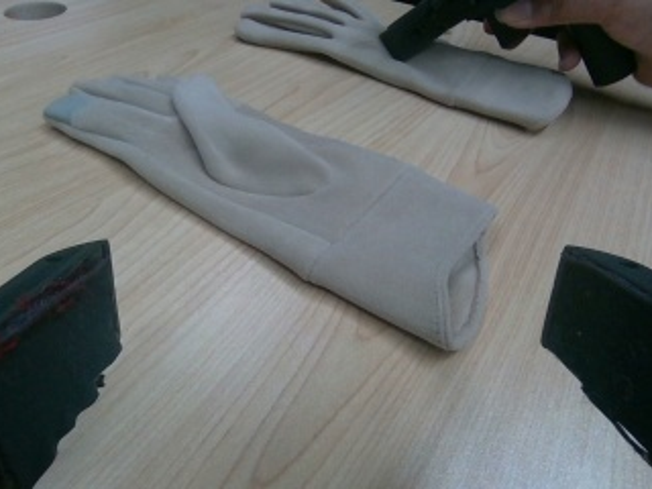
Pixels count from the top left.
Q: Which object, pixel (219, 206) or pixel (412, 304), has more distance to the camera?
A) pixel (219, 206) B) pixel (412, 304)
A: A) pixel (219, 206)
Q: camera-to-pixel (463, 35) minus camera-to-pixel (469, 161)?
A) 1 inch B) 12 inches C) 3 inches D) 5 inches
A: D) 5 inches
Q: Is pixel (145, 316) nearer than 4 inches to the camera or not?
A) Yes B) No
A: B) No
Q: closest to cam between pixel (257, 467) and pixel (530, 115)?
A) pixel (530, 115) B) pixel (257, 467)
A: B) pixel (257, 467)
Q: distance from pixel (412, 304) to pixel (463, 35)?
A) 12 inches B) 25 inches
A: A) 12 inches
